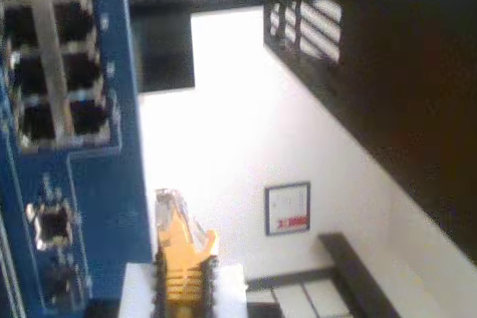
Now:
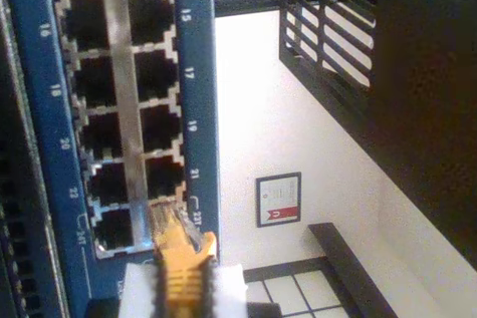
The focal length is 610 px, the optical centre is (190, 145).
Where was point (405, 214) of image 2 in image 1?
[414, 222]
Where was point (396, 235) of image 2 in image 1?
[405, 244]
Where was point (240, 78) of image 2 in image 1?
[247, 86]
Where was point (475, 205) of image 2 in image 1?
[423, 151]
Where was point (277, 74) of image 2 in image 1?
[284, 82]
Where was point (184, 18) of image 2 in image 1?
out of view
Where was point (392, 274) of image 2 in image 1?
[401, 283]
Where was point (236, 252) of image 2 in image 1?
[244, 261]
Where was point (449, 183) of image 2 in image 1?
[401, 134]
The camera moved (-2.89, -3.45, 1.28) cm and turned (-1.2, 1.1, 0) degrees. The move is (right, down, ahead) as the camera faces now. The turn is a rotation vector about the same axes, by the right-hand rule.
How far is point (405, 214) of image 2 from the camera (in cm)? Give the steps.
Same point in image 1: (414, 222)
Lens distortion: small
With the camera's turn undone = (414, 222) rotated by (1.2, -1.1, 0) degrees = (400, 209)
Disparity in x = 400 - 405 = -5 px, too small to triangulate
Depth by eye ≈ 438.3 cm
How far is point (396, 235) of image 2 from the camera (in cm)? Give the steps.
Same point in image 1: (405, 244)
Lens distortion: small
With the camera's turn undone = (405, 244) rotated by (1.2, -1.1, 0) degrees = (391, 230)
Disparity in x = 391 - 396 = -5 px, too small to triangulate
Depth by eye ≈ 457.5 cm
